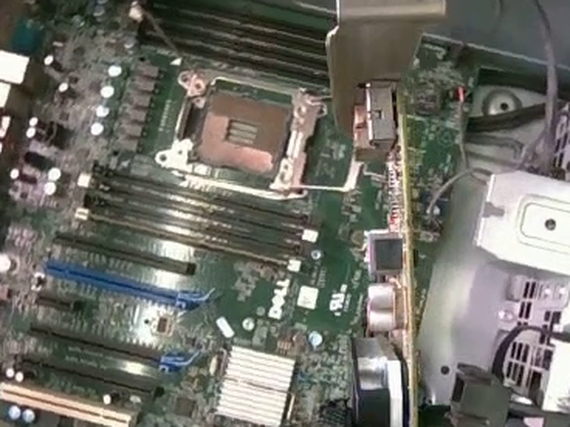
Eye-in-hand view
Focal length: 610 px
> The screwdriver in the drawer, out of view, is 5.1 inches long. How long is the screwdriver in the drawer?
5.1 inches
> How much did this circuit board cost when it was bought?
Can't tell from the photo
> Range to the silver heatsink at (x=256, y=382)?
385 mm
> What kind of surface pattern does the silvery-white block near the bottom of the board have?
Parallel ridges, like fins
> From the camera, how far is the spot at (x=226, y=20)?
424 mm
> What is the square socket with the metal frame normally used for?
It holds a computer's processor and connects it to the board.
